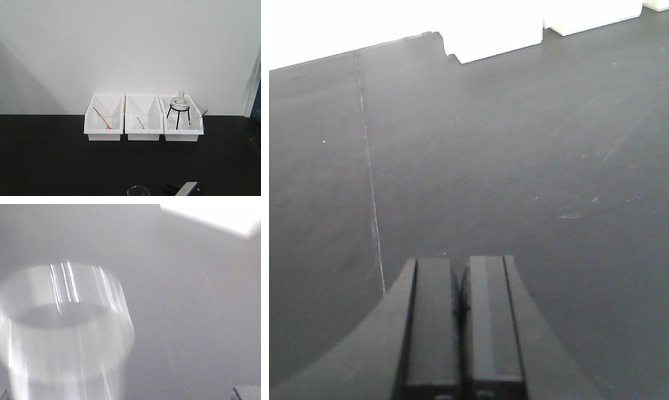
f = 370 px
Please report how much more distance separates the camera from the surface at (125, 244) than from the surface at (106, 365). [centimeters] It's 15.4 cm farther away.
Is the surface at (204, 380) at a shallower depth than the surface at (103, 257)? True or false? True.
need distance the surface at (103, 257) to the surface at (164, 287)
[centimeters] Roughly 7.9 cm.
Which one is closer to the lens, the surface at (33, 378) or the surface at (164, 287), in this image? The surface at (33, 378) is in front.
